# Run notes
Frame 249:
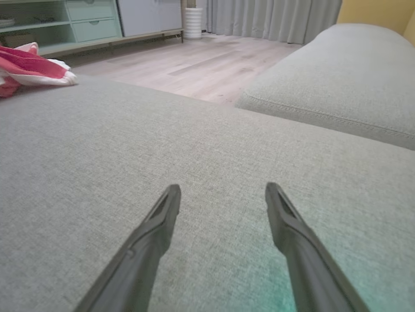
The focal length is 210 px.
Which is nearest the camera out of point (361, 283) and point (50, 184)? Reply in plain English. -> The closer one is point (361, 283).
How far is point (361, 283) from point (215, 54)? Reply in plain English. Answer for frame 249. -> Roughly 2542 millimetres.
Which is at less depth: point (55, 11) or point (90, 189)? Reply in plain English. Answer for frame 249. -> Point (90, 189) is in front.
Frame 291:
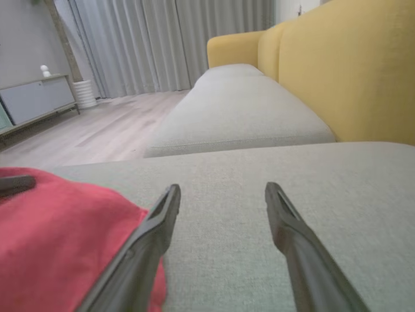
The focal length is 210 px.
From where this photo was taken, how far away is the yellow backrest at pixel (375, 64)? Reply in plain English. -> That's 449 millimetres.
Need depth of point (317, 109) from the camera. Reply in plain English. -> It's roughly 744 millimetres from the lens.
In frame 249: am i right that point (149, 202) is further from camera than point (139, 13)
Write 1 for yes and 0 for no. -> 0
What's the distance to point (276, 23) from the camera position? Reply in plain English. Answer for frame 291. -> Its depth is about 3022 millimetres.
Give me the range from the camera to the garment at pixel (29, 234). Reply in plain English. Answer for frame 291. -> About 129 millimetres.
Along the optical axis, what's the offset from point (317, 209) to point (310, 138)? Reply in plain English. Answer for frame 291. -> Looks like 318 millimetres.
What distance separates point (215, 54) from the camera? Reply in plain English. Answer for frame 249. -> Maybe 2364 millimetres.
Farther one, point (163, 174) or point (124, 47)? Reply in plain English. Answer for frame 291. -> Point (124, 47) is further away.
